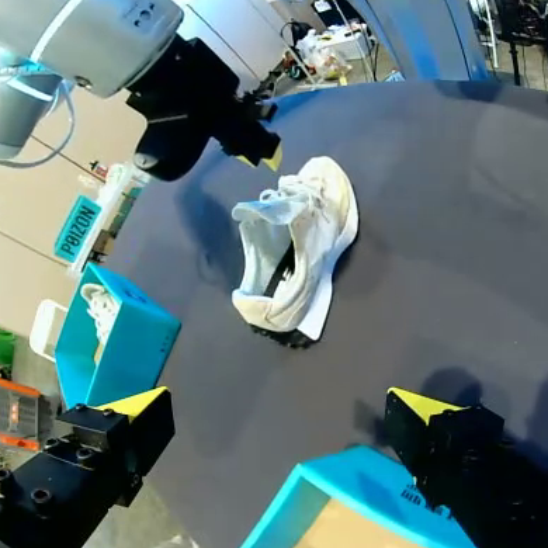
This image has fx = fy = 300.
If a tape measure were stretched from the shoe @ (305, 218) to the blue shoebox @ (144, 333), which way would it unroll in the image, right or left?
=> left
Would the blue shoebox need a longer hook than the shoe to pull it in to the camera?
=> yes
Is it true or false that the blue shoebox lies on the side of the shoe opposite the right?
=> true
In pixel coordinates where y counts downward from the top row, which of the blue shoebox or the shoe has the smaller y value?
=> the shoe
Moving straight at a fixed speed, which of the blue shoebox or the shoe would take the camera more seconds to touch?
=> the blue shoebox
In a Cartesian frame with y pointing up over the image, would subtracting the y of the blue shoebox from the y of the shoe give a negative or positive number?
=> positive
